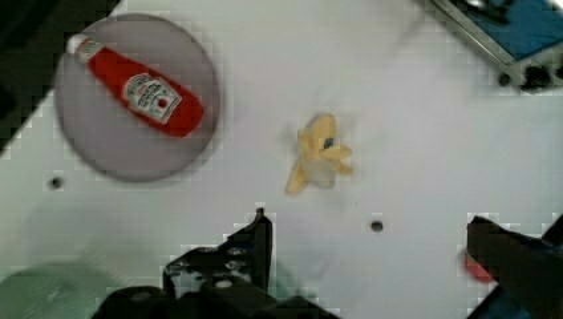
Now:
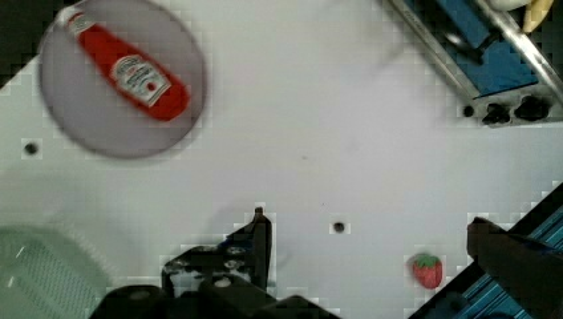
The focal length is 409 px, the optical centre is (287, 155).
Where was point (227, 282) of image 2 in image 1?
on the gripper
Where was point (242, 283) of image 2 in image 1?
on the gripper
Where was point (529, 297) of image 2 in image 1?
on the gripper
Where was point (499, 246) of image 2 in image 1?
on the gripper
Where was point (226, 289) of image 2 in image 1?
on the gripper
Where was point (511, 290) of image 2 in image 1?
on the gripper
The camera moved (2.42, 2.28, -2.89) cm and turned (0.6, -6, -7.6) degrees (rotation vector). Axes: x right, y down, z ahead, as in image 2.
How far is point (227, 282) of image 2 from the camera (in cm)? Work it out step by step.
Same point in image 1: it moves with the camera, so can't triangulate
Depth by eye ≈ 10.2 cm
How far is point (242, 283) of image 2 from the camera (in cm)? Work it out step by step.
Same point in image 1: it moves with the camera, so can't triangulate
Depth by eye ≈ 10.2 cm
